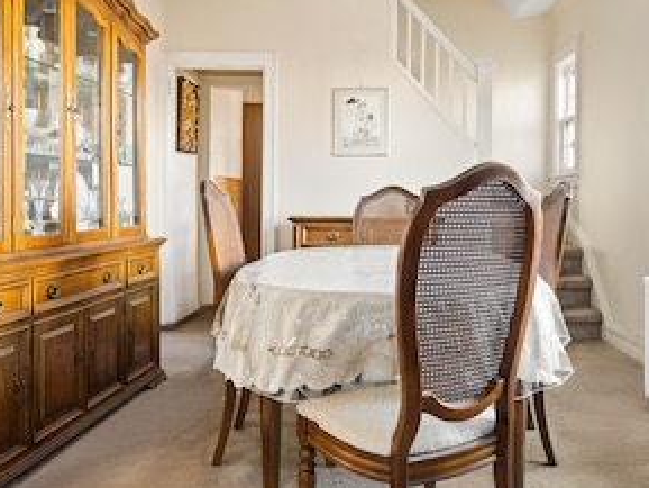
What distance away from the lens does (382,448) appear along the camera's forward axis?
169 cm

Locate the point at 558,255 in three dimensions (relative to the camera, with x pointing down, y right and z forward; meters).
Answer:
(0.04, 0.91, 2.62)

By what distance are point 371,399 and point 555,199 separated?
3.90 ft

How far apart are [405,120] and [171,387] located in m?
2.64

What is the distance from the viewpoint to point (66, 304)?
2.90 meters

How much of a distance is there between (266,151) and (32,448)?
10.4 feet

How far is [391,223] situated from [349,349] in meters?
2.02

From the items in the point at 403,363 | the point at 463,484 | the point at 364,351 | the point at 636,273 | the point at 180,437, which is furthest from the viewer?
the point at 636,273

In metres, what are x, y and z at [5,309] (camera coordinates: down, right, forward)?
(0.21, -1.05, 2.49)

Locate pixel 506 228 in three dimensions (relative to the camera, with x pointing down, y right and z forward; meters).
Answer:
(-0.04, 0.43, 1.60)

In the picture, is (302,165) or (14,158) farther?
(302,165)

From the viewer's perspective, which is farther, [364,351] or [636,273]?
[636,273]

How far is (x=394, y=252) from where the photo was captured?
2921 millimetres

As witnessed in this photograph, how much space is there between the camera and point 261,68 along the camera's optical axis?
538cm

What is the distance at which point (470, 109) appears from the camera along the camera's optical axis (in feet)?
19.5

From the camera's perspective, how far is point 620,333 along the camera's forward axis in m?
4.48

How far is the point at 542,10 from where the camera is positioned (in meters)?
6.20

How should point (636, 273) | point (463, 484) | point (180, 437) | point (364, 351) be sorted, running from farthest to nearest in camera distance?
point (636, 273) → point (180, 437) → point (463, 484) → point (364, 351)

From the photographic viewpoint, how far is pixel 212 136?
6.42 metres

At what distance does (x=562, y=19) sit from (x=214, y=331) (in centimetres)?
478

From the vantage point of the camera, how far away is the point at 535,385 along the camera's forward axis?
1982 mm

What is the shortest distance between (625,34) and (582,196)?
1.42m

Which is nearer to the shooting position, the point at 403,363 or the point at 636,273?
the point at 403,363
